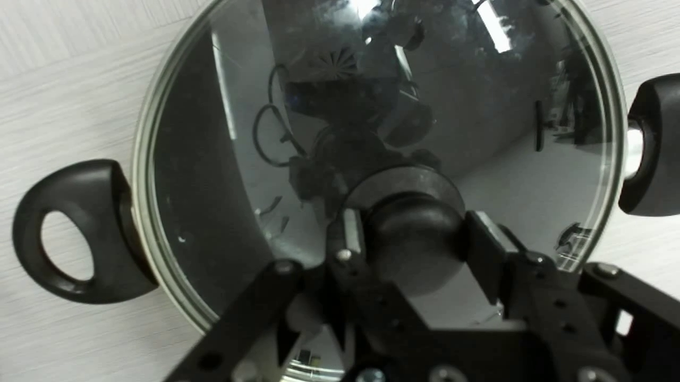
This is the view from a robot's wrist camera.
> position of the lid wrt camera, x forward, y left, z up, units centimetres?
(19.5, 1.3, 5.0)
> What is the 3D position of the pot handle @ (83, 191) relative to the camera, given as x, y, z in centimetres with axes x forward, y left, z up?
(19.0, 12.6, 0.0)
